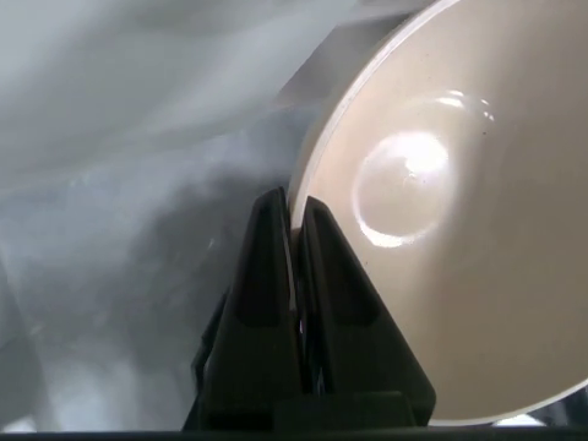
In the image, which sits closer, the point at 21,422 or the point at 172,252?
the point at 21,422

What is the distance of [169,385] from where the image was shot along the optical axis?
27.59 inches

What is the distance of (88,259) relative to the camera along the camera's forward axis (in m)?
0.65

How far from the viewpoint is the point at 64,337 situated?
641mm

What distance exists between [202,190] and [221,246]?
0.11 meters

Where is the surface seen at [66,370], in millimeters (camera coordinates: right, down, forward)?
(-391, 258, 643)

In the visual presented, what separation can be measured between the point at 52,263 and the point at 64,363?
0.17 meters

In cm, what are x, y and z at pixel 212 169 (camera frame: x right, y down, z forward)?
(-15.3, -9.4, 72.9)

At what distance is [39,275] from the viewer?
2.057 feet

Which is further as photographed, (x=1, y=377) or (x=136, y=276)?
(x=136, y=276)

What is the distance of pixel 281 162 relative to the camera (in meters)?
0.78

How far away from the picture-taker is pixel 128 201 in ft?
2.22

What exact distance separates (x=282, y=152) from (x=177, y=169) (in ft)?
0.67

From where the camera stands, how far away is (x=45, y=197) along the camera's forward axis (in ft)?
2.06

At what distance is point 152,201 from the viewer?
0.69 m

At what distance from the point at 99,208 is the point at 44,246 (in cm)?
10.9

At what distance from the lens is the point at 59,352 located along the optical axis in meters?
0.64

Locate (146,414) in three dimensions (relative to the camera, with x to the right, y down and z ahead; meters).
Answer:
(-0.267, 0.351, 0.688)

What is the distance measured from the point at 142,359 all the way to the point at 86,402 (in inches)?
4.62

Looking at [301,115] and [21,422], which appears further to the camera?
[301,115]

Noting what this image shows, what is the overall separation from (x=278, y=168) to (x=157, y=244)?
0.885ft
